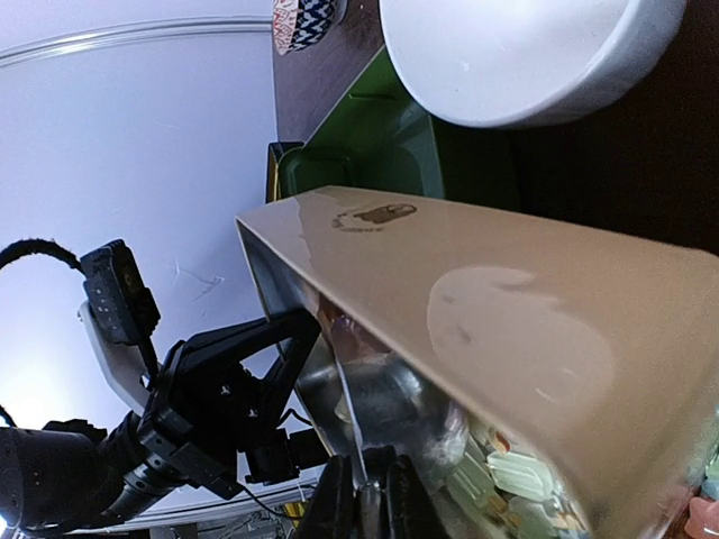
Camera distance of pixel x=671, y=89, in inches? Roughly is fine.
3

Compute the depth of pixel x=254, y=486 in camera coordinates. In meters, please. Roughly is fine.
0.73

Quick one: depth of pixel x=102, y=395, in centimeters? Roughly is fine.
60

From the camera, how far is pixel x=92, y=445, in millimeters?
174

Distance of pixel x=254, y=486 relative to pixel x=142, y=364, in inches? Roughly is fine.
28

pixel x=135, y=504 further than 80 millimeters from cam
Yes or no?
Yes

